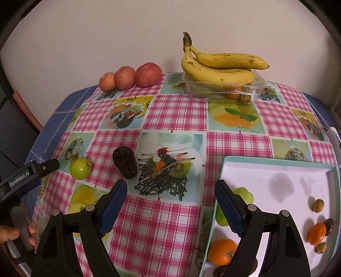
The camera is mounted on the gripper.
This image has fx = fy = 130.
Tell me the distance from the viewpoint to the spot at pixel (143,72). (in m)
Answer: approximately 0.308 meters
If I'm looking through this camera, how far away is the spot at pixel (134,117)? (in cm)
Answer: approximately 27.2 centimeters
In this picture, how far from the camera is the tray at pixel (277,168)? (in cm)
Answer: approximately 15.2 centimeters
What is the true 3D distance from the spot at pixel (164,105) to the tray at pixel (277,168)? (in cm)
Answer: approximately 25.4 centimeters
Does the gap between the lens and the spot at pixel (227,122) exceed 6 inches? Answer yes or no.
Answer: yes
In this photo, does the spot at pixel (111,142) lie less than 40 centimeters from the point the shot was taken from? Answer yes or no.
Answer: yes
